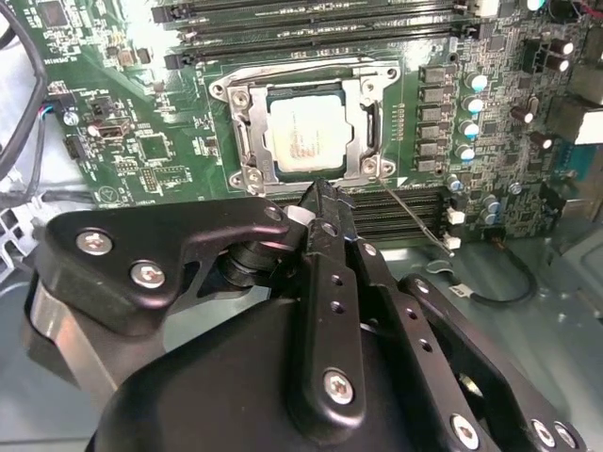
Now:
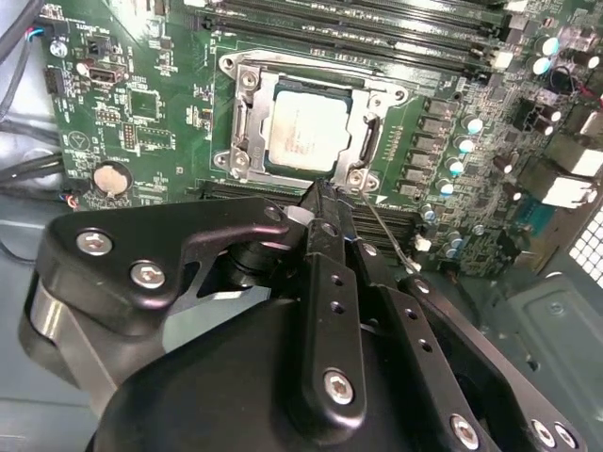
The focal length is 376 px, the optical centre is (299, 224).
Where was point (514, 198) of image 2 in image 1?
[545, 146]
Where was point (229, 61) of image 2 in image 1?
[218, 87]
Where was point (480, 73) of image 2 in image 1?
[469, 28]
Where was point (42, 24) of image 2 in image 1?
[51, 101]
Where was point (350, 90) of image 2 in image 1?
[339, 83]
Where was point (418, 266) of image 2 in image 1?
[457, 241]
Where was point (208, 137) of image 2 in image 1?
[219, 163]
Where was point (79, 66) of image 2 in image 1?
[90, 129]
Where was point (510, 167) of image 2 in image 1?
[530, 115]
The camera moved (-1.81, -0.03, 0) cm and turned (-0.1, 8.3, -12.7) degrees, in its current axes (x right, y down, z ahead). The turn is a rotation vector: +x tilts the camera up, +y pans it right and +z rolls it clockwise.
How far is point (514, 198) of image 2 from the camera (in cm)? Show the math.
Same point in image 1: (545, 146)
Lens distortion: small
Corrected for the turn = (545, 146) rotated by (0.1, -8.3, 12.7) degrees = (484, 197)
Disparity in x = 484 - 514 = -30 px
Pixels from centre = 484 - 299 = 185 px
Depth = (focal length * move right - pixels from centre * move ahead) / disparity = (376 * (-1.81) - 185 * 0) / (-30) = (-680.56 - 0) / (-30) = -680.56 / (-30) = 22.7 cm
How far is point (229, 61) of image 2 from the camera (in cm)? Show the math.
Same point in image 1: (218, 87)
Lens distortion: small
Corrected for the turn = (218, 87) rotated by (0.1, -8.3, 12.7) degrees = (193, 60)
Disparity in x = 193 - 229 = -36 px
Pixels from centre = 193 - 299 = -106 px
Depth = (focal length * move right - pixels from centre * move ahead) / disparity = (376 * (-1.81) - (-106) * 0) / (-36) = (-680.56 - 0) / (-36) = -680.56 / (-36) = 18.9 cm
